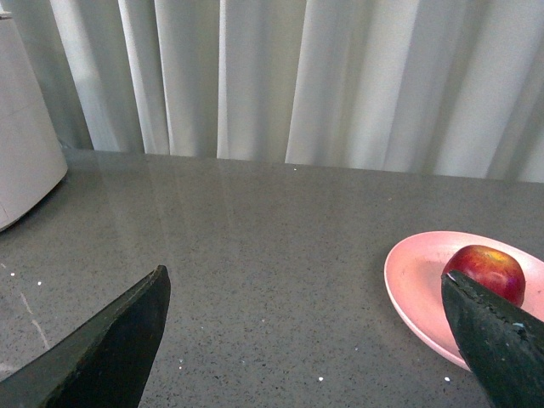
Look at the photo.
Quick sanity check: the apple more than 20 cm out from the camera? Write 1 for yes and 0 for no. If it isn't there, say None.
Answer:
1
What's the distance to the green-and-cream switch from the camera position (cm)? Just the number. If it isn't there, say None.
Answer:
None
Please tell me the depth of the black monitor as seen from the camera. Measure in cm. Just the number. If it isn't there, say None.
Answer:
None
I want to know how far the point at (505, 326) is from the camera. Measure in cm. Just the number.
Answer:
7.5
